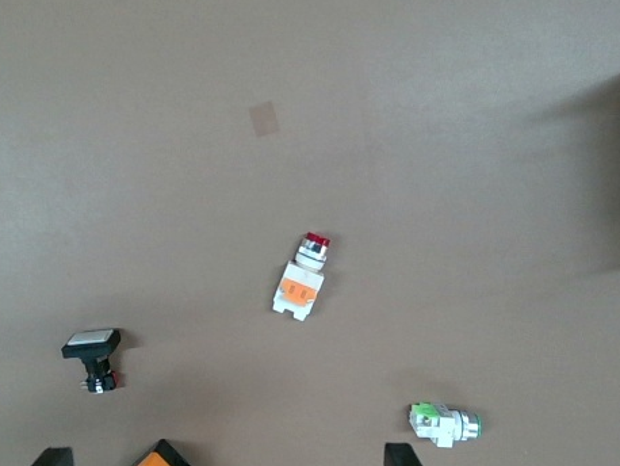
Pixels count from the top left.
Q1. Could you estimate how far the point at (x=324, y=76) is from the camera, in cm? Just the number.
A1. 50.9

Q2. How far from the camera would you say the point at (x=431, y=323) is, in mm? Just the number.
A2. 529

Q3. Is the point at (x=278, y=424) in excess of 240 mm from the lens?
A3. yes

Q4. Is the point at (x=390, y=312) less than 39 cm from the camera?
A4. no

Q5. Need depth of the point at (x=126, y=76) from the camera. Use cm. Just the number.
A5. 50.4

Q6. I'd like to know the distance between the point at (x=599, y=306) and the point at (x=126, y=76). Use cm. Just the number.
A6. 51.2

